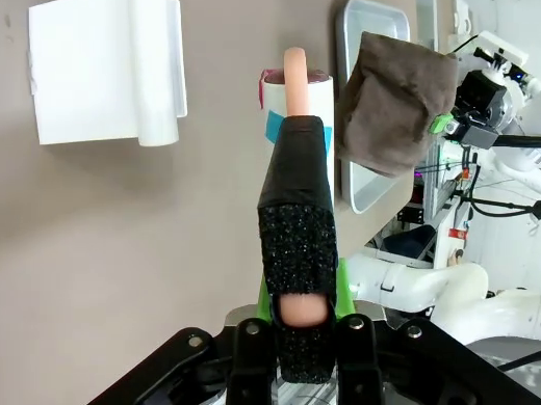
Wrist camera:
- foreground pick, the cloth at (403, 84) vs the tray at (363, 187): the cloth
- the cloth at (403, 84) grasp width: 10.6 cm
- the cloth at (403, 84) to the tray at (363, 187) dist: 32.7 cm
